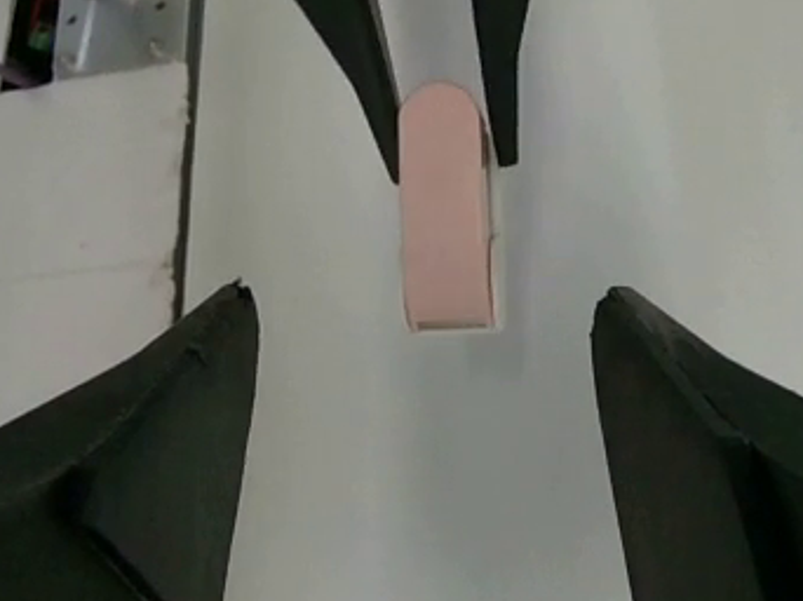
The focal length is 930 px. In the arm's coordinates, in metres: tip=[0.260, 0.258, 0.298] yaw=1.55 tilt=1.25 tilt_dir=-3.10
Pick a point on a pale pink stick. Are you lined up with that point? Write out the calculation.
Pale pink stick: pixel (442, 142)
Where the gripper would land, going straight down: (572, 467)
Error right in the picture ≈ -0.012 m
Error up in the picture ≈ 0.066 m
Picture right, in the arm's axes = (cos(yaw), sin(yaw)) = (cos(1.55), sin(1.55)) = (0.021, 1.000)
Picture up, in the arm's axes = (-sin(yaw), cos(yaw)) = (-1.000, 0.021)
Move = error right * picture right + error up * picture up = -0.012 * (0.021, 1.000) + 0.066 * (-1.000, 0.021) = (-0.066, -0.011) m
Goal = tip + move = (0.260, 0.258) + (-0.066, -0.011) = (0.194, 0.247) m
Length of the move = sqrt((-0.066)^2 + (-0.011)^2) = 0.067 m
Lined up (within 0.02 m)? 0.067 >= 0.02, so no
